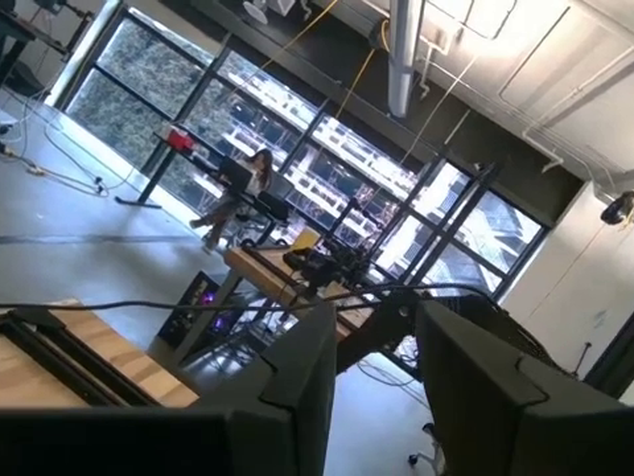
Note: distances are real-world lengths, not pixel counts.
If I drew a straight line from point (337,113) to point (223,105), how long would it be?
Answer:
1.25m.
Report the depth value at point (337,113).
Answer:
4.56m.
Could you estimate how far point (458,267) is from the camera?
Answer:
4.44m.
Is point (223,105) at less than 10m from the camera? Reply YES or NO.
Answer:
YES.
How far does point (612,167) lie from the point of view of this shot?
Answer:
3.87m.
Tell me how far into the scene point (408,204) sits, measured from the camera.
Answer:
4.39m.
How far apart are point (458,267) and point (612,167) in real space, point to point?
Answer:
1.72m.
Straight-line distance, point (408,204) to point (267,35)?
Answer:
2.38m.
